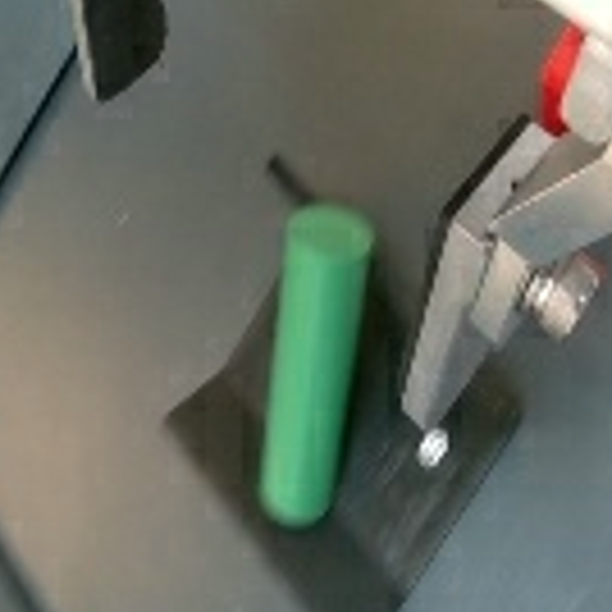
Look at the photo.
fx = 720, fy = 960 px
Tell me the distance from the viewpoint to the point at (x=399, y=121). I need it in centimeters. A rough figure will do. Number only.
35
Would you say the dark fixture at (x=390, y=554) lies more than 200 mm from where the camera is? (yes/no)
yes
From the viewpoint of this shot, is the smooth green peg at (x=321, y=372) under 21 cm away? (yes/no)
no
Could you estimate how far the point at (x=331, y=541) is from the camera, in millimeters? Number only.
321
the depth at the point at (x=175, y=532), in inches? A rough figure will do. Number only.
14
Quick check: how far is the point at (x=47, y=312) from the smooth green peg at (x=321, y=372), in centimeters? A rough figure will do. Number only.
19
